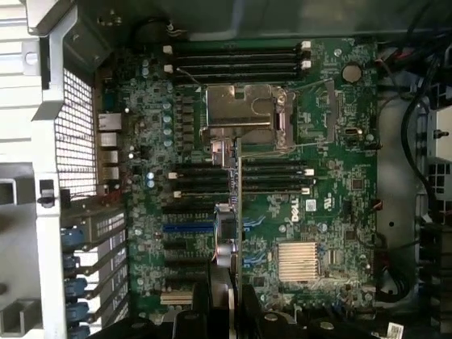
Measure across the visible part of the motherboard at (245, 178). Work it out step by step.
True size ~ 28.8 cm
Opposite edges: (117, 183), (375, 174)
Size in pixels = sqrt((375 - 117)**2 + (183 - 174)**2) = 258 px
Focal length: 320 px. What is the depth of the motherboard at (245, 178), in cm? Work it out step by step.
Depth = focal length * true size / size in pixels = 320 * 28.8 / 258 = 35.7 cm
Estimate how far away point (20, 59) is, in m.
0.379
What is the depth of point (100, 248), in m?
0.281
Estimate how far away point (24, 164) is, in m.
0.384
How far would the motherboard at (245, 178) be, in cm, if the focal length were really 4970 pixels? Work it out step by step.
Depth = focal length * true size / size in pixels = 4970 * 28.8 / 258 = 554.8 cm
